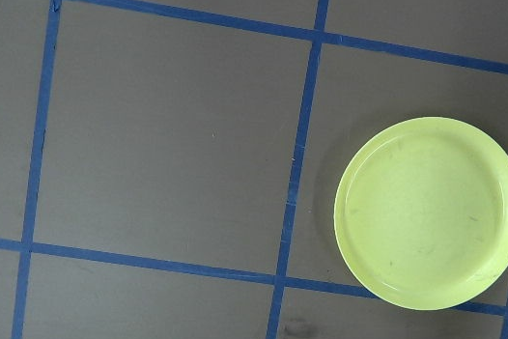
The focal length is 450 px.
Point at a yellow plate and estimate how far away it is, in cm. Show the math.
Pixel: (428, 214)
Opposite edges: (429, 117), (429, 309)
Apparent size = 309 - 117 = 192 px
Physical size ~ 18.5 cm
Distance from the camera = focal length * physical size / apparent size = 450 * 18.5 / 192 = 43.4 cm
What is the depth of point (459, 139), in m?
0.43
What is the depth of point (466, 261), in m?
0.44
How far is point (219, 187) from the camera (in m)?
0.43
